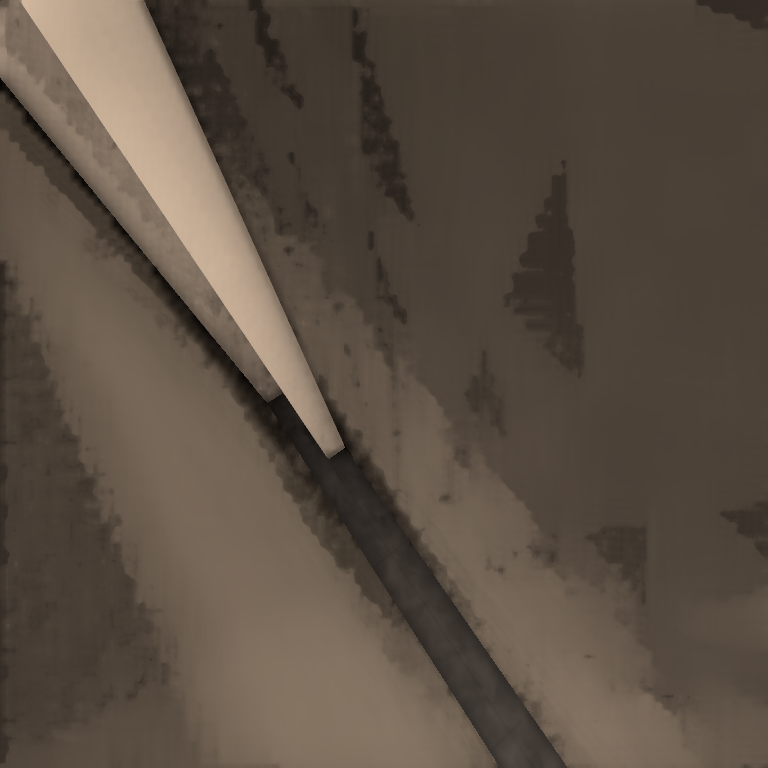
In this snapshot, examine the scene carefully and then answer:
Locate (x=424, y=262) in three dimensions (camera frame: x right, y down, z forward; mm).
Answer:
(11, -32, 104)

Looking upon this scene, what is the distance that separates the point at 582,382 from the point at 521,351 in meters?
0.016

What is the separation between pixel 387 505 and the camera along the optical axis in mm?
846

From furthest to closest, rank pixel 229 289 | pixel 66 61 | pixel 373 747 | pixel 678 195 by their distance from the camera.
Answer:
pixel 229 289, pixel 66 61, pixel 373 747, pixel 678 195

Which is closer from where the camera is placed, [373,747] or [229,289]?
[373,747]

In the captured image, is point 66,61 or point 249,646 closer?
point 249,646

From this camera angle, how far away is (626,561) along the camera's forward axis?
4.06 inches

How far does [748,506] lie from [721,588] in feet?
0.093

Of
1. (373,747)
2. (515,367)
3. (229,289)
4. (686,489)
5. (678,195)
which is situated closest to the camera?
(678,195)

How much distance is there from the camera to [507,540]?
0.190 metres

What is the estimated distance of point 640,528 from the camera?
8.9cm

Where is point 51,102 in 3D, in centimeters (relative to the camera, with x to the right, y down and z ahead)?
(-30.8, -26.0, 36.3)

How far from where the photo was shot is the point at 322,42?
3.43 inches

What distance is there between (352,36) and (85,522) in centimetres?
11.6

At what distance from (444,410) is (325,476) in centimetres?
82.7

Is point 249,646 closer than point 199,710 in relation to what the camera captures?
No

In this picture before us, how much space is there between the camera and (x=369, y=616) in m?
0.385

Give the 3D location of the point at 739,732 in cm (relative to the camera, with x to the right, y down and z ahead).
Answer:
(9.4, 9.2, 10.4)

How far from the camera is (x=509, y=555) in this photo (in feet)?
0.667

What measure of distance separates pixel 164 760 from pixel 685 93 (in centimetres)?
11.9

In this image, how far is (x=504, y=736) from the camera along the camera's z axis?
2.409ft

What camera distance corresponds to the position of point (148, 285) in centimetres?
38.4

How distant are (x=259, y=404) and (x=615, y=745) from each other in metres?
0.666
